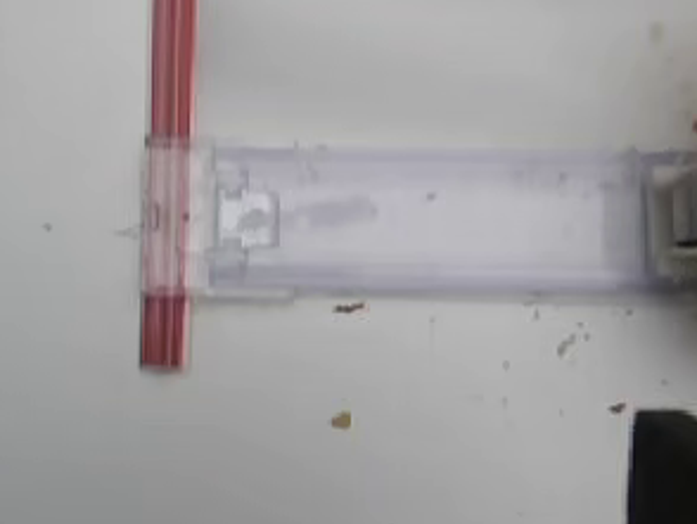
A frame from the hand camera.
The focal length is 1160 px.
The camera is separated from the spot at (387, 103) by 283 millimetres.
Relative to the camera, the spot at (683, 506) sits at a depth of 105 millimetres.
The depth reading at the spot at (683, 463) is 105 millimetres.
